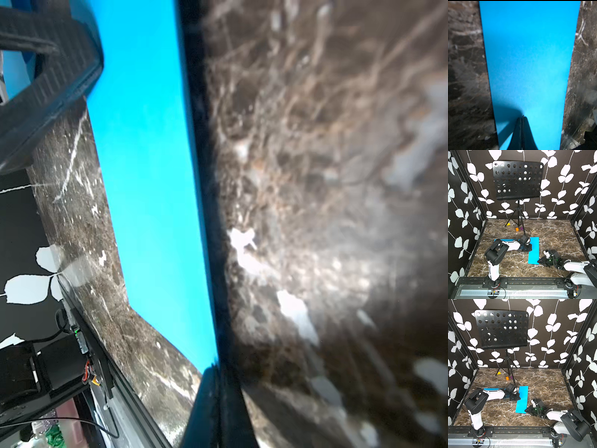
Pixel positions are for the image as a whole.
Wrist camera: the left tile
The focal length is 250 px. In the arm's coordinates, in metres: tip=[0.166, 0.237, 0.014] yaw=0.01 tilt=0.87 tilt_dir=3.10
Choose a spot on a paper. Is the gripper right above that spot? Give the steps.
Paper: pixel (154, 175)
Spot straight below the gripper: (231, 362)
Error right in the picture ≈ -0.036 m
Error up in the picture ≈ 0.063 m
Picture right, in the arm's axes = (cos(yaw), sin(yaw)) = (cos(0.01), sin(0.01)) = (1.000, 0.010)
Picture up, in the arm's axes = (-sin(yaw), cos(yaw)) = (-0.010, 1.000)
Move = error right · picture right + error up · picture up = -0.036 · (1.000, 0.010) + 0.063 · (-0.010, 1.000) = (-0.037, 0.063) m
Target = tip + move = (0.166, 0.237) + (-0.037, 0.063) = (0.129, 0.300) m
Distance to move = √((-0.037)² + 0.063²) = 0.073 m
Lined up (within 0.02 m)? 0.073 ≥ 0.02, so no
